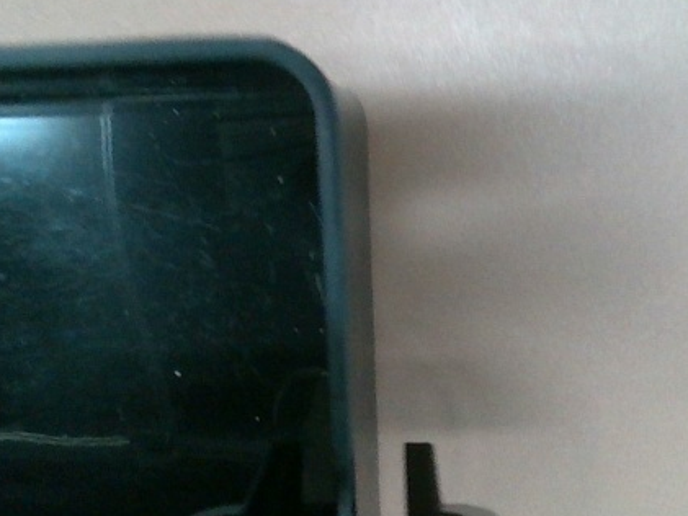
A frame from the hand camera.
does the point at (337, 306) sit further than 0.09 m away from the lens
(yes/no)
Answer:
Yes
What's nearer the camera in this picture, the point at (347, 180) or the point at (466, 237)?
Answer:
point at (347, 180)
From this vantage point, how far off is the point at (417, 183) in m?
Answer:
0.205
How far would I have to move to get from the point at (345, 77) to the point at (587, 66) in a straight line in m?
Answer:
0.074
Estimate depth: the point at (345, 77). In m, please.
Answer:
0.199
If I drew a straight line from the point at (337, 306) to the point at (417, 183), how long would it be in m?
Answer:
0.094
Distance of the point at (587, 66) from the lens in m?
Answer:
0.185
